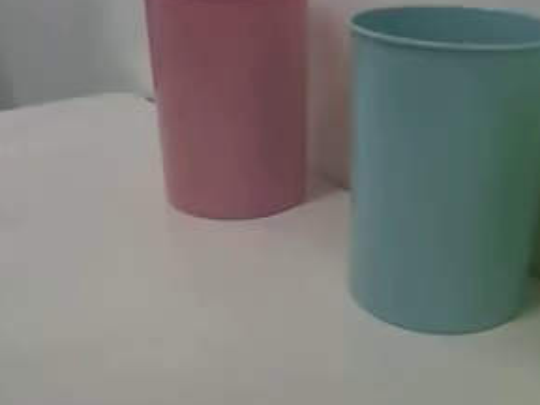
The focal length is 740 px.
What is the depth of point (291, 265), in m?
0.66
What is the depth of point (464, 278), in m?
0.55
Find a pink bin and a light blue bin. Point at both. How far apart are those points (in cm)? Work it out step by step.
Pink bin: pixel (231, 70), depth: about 67.3 cm
Light blue bin: pixel (449, 137), depth: about 50.0 cm
Difference in the image plane: about 19.9 cm
Depth difference = 67.3 - 50.0 = 17.3 cm
Straight-line distance = sqrt(difference in the image plane^2 + depth difference^2) = sqrt(19.9^2 + 17.3^2) = 26.4 cm
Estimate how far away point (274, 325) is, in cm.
57.6
